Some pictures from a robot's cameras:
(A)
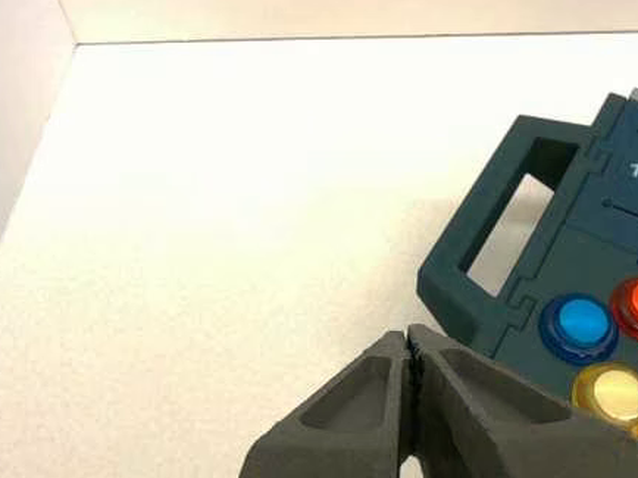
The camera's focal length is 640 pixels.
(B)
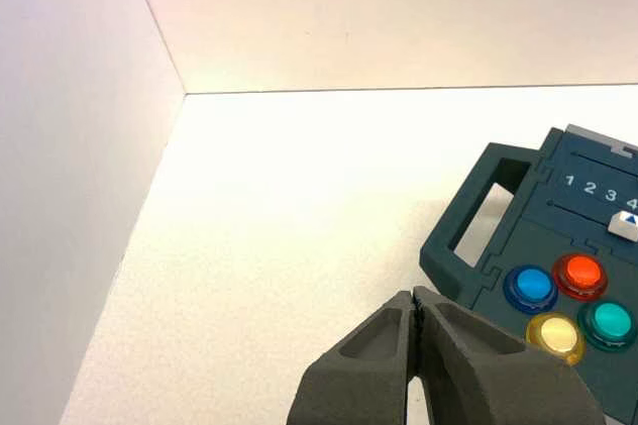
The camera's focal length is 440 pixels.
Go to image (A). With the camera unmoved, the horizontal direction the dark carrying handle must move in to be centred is left.
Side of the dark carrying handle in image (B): right.
